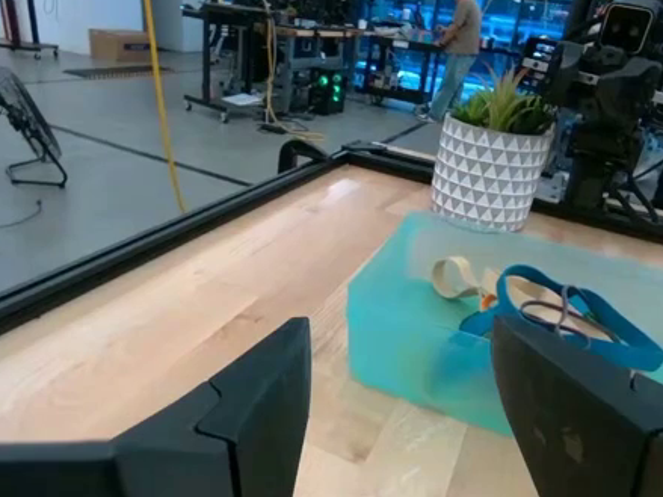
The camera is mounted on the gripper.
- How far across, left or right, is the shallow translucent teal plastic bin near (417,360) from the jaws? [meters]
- The lateral move that lines the hand up with the shallow translucent teal plastic bin near (417,360) is 0.029 m to the right.
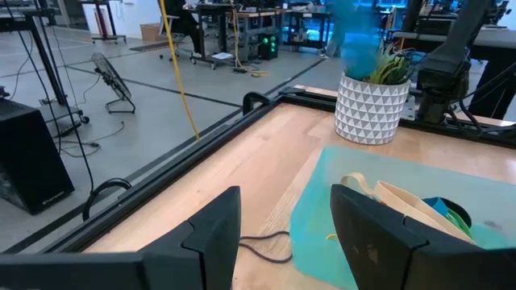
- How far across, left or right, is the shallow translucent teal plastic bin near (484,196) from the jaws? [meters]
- The lateral move that lines the hand up with the shallow translucent teal plastic bin near (484,196) is 0.273 m to the right.
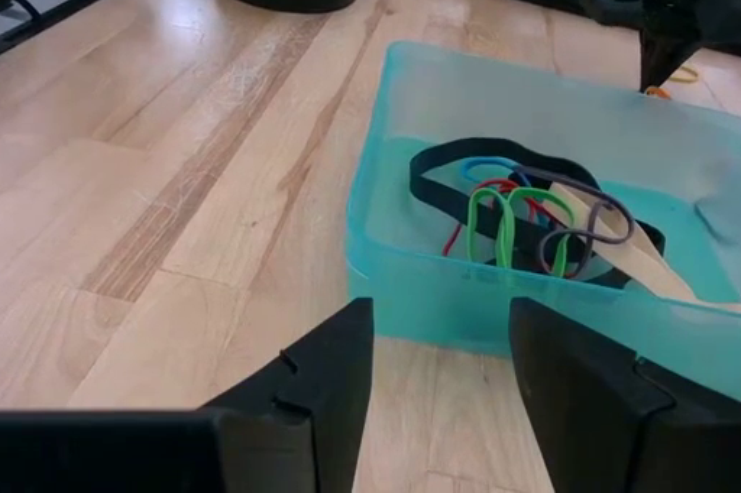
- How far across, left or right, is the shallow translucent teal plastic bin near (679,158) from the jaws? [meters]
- The lateral move that lines the hand up with the shallow translucent teal plastic bin near (679,158) is 0.191 m to the right.
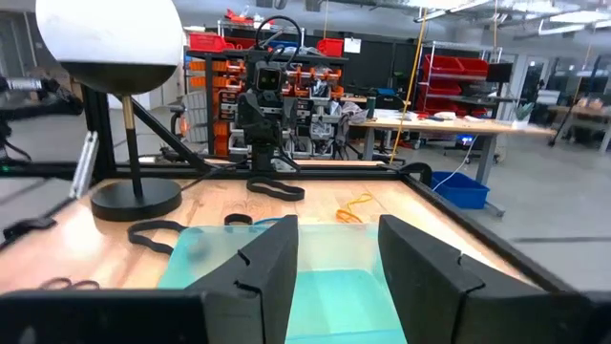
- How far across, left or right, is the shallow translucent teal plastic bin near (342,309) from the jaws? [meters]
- The lateral move that lines the hand up with the shallow translucent teal plastic bin near (342,309) is 0.029 m to the right.
